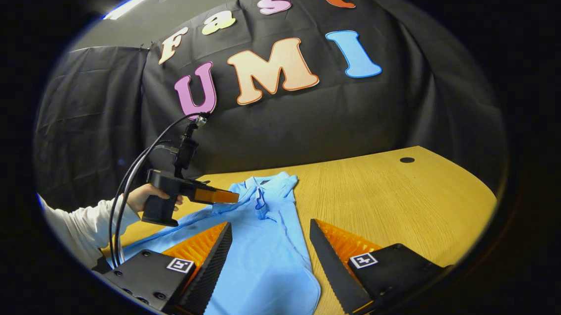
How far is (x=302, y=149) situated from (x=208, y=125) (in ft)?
1.52

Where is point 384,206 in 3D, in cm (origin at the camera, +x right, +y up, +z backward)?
(21.3, -11.2, -25.7)

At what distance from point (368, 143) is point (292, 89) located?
0.40m

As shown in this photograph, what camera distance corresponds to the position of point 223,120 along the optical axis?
67.9cm

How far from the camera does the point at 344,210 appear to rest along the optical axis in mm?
288

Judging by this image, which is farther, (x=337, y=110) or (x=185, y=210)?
(x=337, y=110)

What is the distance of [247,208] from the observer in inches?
14.88

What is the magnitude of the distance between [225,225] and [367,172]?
0.44m

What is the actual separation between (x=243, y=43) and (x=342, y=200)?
81.7cm

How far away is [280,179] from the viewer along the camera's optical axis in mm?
511

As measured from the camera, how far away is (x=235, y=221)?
0.33 meters

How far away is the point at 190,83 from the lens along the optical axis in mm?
634

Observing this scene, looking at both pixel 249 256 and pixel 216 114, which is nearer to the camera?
pixel 249 256

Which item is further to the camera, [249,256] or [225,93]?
[225,93]

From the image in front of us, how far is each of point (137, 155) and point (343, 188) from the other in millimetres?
1119

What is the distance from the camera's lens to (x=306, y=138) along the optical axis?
2.110ft

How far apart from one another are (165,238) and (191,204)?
19.1cm

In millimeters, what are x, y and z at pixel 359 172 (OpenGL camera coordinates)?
(249, -52, -450)

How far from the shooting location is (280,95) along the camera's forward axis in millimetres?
606

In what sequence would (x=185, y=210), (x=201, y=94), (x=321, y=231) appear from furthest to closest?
(x=201, y=94) → (x=185, y=210) → (x=321, y=231)

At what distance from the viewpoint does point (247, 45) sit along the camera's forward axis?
55.2cm

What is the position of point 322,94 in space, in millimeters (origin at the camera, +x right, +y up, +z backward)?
(172, 281, -571)

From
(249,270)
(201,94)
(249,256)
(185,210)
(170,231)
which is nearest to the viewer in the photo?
(249,270)
